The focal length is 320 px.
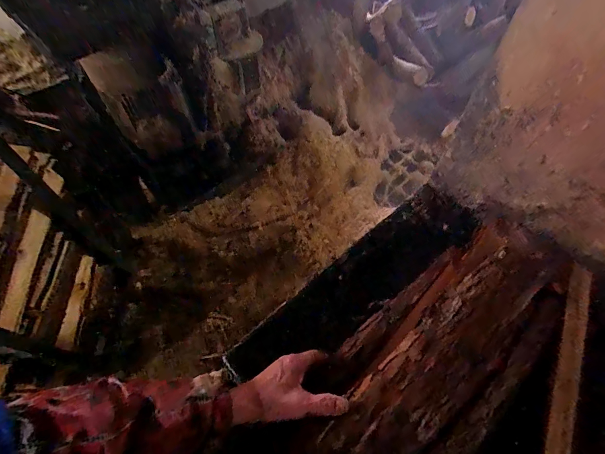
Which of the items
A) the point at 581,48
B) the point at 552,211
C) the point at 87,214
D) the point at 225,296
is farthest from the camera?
the point at 225,296

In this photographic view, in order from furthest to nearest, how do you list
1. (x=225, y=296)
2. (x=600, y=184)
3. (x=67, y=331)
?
(x=225, y=296) → (x=67, y=331) → (x=600, y=184)

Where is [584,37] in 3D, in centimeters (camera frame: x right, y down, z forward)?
(33.4, -22.5, 39.3)

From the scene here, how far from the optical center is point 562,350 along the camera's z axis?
0.460 metres

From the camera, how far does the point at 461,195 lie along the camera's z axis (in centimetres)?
64.1

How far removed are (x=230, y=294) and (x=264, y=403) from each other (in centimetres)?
109.9

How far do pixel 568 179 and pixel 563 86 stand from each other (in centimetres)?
13.4

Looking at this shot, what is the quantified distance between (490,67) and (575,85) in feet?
0.342

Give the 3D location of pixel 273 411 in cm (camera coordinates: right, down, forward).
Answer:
(-3.5, 21.8, 38.0)

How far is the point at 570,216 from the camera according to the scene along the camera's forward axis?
50.6 centimetres

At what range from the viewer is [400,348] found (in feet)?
1.411

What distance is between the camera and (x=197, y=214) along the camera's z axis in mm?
1510

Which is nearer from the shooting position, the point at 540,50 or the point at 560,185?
the point at 540,50

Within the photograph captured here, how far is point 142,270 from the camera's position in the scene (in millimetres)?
1345

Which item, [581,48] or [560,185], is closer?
[581,48]

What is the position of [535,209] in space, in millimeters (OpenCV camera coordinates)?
(385, -29, 543)

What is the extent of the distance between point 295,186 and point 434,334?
4.462 ft

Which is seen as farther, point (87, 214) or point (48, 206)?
point (87, 214)

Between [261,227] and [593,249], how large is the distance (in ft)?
4.103

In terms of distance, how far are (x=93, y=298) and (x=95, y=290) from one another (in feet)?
0.096

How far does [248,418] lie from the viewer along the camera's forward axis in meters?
0.377

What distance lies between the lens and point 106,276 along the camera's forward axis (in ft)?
3.937

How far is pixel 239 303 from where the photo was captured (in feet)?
4.641
